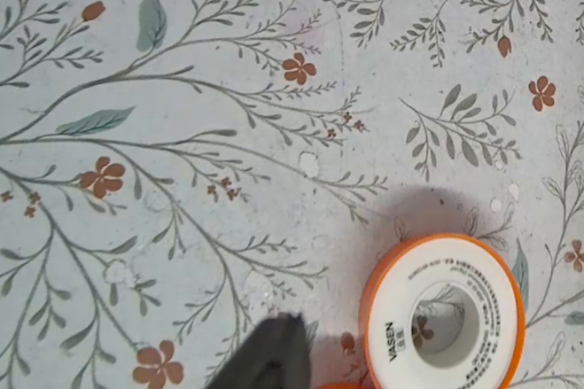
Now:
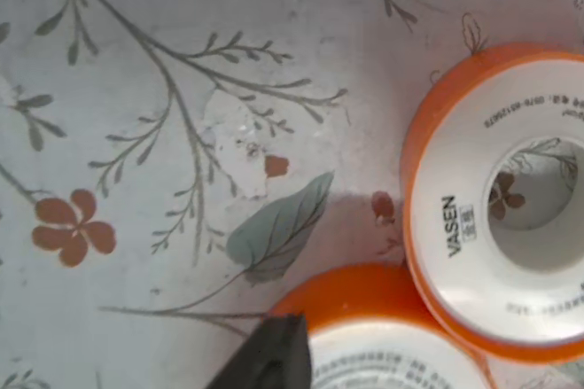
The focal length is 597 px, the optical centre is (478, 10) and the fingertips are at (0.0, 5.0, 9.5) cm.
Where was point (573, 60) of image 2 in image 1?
[456, 238]
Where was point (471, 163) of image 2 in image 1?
[401, 302]
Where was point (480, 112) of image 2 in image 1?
[405, 271]
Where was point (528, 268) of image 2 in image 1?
[435, 367]
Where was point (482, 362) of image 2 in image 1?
out of view
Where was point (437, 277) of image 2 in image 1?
[382, 374]
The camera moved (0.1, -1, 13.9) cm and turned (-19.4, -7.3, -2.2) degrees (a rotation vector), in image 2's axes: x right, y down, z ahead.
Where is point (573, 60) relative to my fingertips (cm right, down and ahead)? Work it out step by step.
In image 1: (456, 238)
Lens distortion: small
Without the rotation = (456, 238) rotated by (19.4, 7.3, 2.2) degrees = (527, 26)
Shift in x = 527 − 573 = -46 px
Pixels from centre = 527 − 478 = 49 px
Depth = (focal length × move right − pixels from centre × move ahead) ÷ shift = (597 × 0.1 − 49 × 13.9) ÷ (-46) = (59.7 − 681.1) ÷ (-46) = -621.4 ÷ (-46) = 13.5 cm
Right of the camera = (x − centre x) × depth ÷ focal length = (573 − 478) × 13.5 ÷ 597 = 2.1 cm
Down from the camera = (y − centre y) × depth ÷ focal length = (60 − 10) × 13.5 ÷ 597 = 1.1 cm
Offset = (right, down, depth) − fingertips = (2.1, 1.1, 13.5) − (0.0, 5.0, 9.5) = (2.1, -3.9, 4.0) cm
Between the fingers? no
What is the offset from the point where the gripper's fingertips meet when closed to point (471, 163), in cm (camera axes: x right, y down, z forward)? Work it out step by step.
In image 1: (401, 302)
Lens distortion: small, but non-square pixels can throw off triangulation
Estimated depth ≈ 13.6 cm
Right of the camera ≈ -0.2 cm
Down from the camera ≈ 3.3 cm
Offset = (right, down, depth) − fingertips = (-0.2, 3.3, 13.6) − (0.0, 5.0, 9.5) = (-0.2, -1.7, 4.1) cm
Between the fingers? no
